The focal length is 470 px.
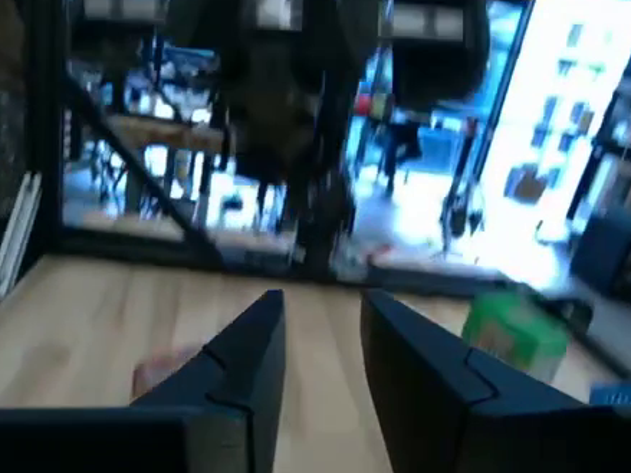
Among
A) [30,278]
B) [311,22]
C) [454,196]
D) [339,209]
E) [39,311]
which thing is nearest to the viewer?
[311,22]

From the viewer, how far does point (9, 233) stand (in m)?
0.512

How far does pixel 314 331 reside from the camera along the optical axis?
0.554 m

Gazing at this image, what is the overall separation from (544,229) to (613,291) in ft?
3.508

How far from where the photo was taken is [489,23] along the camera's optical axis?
0.213 metres

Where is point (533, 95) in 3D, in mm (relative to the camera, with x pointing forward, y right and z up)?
(3996, 1819, 1178)

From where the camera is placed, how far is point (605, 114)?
12.380 feet

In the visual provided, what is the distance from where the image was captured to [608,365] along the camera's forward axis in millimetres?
611

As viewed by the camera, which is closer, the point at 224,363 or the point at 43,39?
the point at 224,363

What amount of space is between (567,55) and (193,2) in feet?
14.590

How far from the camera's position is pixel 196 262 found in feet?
2.074

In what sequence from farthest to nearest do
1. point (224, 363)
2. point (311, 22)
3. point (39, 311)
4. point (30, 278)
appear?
point (30, 278), point (39, 311), point (311, 22), point (224, 363)

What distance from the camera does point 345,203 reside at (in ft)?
2.080

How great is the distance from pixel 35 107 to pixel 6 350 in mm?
278

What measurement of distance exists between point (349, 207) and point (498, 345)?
0.287 m

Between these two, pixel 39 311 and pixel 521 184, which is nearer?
pixel 39 311

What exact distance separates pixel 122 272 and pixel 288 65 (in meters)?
0.465

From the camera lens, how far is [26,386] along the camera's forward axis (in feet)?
1.238

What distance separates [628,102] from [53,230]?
13.800ft

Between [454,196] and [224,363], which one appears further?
[454,196]

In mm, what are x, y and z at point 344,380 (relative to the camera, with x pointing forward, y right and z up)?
(480, 29, -146)

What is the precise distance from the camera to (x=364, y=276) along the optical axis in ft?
2.241

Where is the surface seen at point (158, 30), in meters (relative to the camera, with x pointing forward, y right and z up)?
(0.189, -0.065, 0.085)
